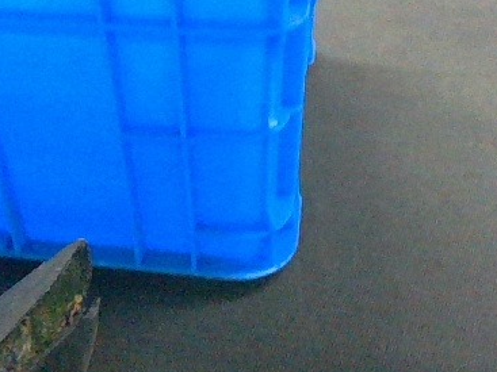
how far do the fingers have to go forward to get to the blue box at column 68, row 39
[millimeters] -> approximately 125 mm
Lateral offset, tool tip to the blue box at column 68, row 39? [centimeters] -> 9 cm left
